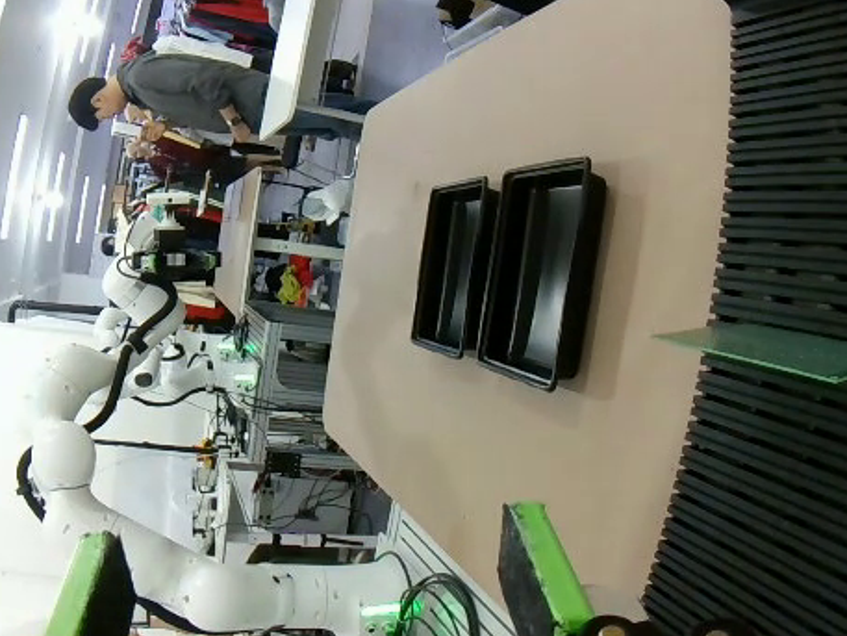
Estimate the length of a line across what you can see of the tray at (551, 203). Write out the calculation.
Actual size: about 19.0 cm
Opposite edges: (525, 381), (559, 161)
Size in pixels = sqrt((559 - 525)^2 + (381 - 161)^2) = 223 px
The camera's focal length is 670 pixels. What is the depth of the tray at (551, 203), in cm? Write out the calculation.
Distance = focal length * actual size / size in pixels = 670 * 19.0 / 223 = 57.1 cm
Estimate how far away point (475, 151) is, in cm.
74.4
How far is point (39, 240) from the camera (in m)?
5.455
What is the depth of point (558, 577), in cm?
11.2
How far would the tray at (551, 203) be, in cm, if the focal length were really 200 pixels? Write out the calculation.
Distance = focal length * actual size / size in pixels = 200 * 19.0 / 223 = 17.0 cm
